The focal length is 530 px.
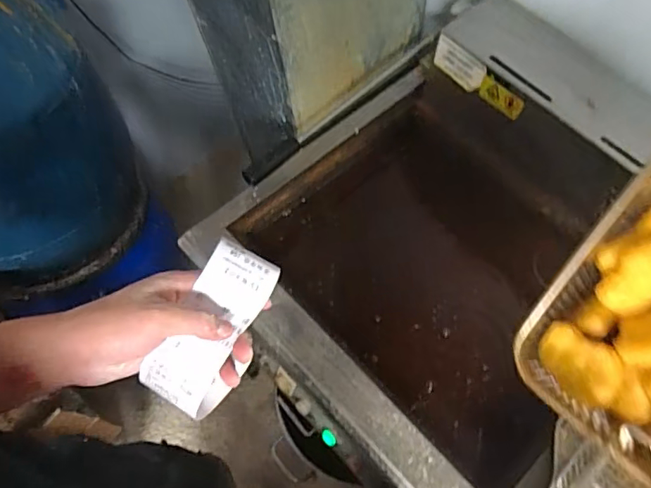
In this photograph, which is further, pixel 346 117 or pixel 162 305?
pixel 346 117

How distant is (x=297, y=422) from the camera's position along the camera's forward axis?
1107 mm

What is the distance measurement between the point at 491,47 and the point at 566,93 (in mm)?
130

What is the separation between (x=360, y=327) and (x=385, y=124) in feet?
1.153

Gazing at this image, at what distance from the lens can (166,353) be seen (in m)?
0.418

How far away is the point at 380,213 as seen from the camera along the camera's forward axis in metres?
0.939

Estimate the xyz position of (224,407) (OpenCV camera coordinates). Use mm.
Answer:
(-273, 444, 1436)

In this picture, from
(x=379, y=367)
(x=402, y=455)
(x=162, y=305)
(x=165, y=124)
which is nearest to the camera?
(x=162, y=305)

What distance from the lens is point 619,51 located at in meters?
0.963

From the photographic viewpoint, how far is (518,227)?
87.7cm

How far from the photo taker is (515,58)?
788 mm

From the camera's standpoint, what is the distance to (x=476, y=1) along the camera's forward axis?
2.694 feet

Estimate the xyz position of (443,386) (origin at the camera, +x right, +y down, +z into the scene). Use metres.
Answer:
(0.166, 0.202, 0.748)

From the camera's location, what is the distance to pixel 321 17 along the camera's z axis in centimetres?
69.1

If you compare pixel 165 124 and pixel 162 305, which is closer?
pixel 162 305

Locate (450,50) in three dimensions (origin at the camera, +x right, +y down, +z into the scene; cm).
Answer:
(18.4, -28.5, 77.8)

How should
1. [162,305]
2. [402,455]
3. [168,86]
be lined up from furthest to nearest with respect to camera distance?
[168,86]
[402,455]
[162,305]

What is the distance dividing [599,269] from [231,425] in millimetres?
1242

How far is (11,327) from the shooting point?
36.5 cm

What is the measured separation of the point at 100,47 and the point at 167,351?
0.962 meters

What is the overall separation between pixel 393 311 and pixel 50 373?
1.689 feet

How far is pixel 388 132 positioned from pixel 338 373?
44.2cm

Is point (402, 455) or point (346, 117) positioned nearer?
point (402, 455)
